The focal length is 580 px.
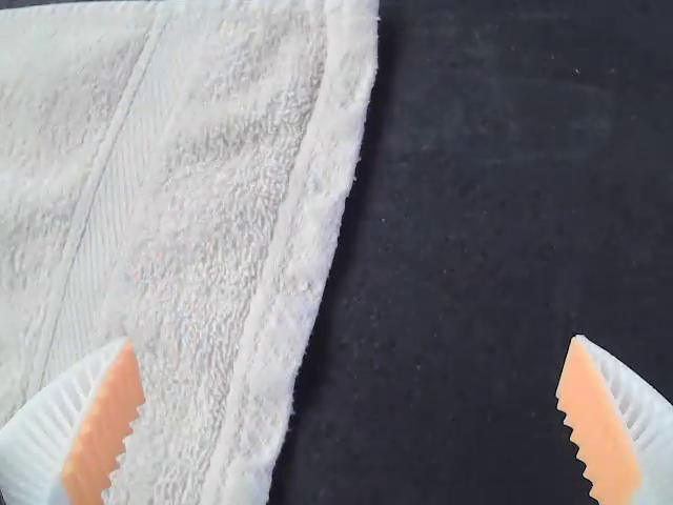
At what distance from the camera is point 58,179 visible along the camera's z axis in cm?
19.0

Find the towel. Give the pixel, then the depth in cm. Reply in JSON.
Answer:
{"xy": [201, 210], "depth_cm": 18.1}

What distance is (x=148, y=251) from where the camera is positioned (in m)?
0.18

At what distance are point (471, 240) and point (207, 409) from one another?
0.311 ft

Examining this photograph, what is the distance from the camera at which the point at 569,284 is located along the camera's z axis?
16.7 centimetres

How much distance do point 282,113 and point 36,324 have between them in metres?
0.12

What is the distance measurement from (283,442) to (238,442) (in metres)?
0.01

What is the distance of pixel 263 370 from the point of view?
0.546 ft

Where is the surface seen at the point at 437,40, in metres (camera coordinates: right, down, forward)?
(0.034, -0.081, 0.193)

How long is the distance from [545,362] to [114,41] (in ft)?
0.66

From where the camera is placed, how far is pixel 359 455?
160 mm

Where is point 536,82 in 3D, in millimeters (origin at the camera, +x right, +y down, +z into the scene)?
(68, -65, 186)

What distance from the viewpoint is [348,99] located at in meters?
0.19

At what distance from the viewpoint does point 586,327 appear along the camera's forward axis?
0.16 m

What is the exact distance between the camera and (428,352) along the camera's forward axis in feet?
0.55
